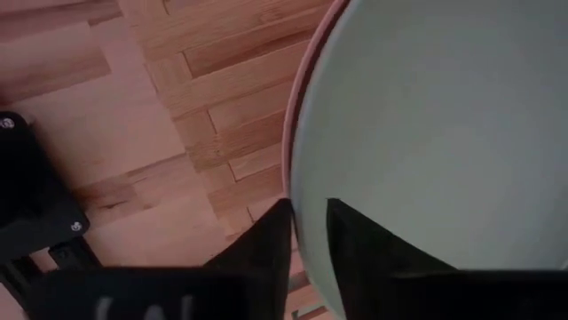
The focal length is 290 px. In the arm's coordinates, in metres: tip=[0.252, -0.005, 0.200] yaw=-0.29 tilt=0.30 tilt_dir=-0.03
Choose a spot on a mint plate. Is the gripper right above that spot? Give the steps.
Mint plate: pixel (444, 133)
Where the gripper would land: (300, 199)
Error right in the image: about 0.081 m
Error up in the image: about 0.023 m
Image right, in the arm's axes = (cos(yaw), sin(yaw)) = (cos(-0.29), sin(-0.29)) = (0.958, -0.286)
Image up, in the arm's axes = (-sin(yaw), cos(yaw)) = (0.286, 0.958)
Move = error right * image right + error up * image up = 0.081 * (0.958, -0.286) + 0.023 * (0.286, 0.958) = (0.084, -0.001) m
Target = tip + move = (0.252, -0.005) + (0.084, -0.001) = (0.336, -0.006) m
Distance to move = sqrt(0.084^2 + (-0.001)^2) = 0.084 m
Lined up (within 0.02 m)? 0.084 >= 0.02, so no
